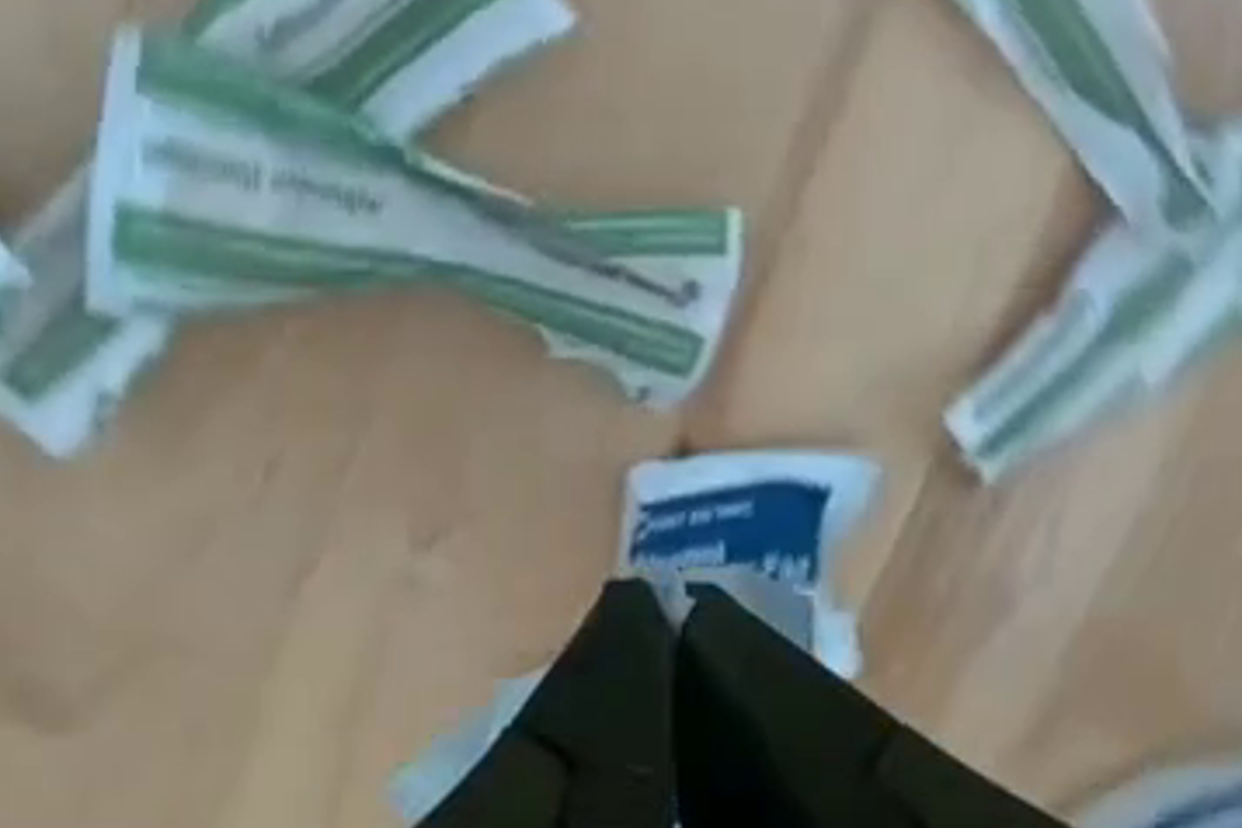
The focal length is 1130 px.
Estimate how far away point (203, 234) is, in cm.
13.4
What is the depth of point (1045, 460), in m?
0.192
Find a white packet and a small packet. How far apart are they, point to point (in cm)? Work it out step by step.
White packet: at (384, 1), depth ~ 13.7 cm
Small packet: at (259, 203), depth ~ 13.4 cm
Difference across the image ~ 2.9 cm
Depth difference = 13.7 - 13.4 = 0.3 cm
Straight-line distance = sqrt(difference across the image**2 + depth difference**2) = sqrt(2.9**2 + 0.3**2) = 2.9 cm
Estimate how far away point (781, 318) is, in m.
0.169
